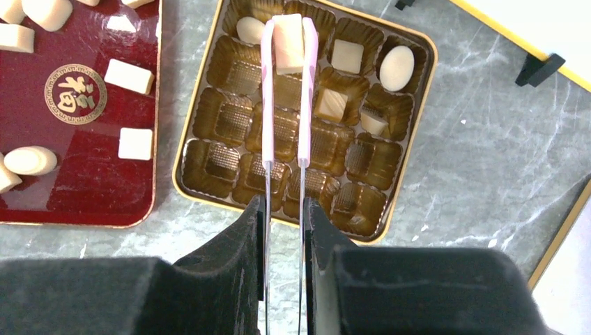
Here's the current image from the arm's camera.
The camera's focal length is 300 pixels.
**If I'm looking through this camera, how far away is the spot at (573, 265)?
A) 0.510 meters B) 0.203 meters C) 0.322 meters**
C) 0.322 meters

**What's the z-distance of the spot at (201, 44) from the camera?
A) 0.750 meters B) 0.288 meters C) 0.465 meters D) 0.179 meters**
B) 0.288 meters

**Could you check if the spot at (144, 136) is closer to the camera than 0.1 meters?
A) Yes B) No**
B) No

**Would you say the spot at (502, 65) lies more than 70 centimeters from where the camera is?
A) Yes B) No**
B) No

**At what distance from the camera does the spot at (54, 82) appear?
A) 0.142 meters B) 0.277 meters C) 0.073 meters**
B) 0.277 meters

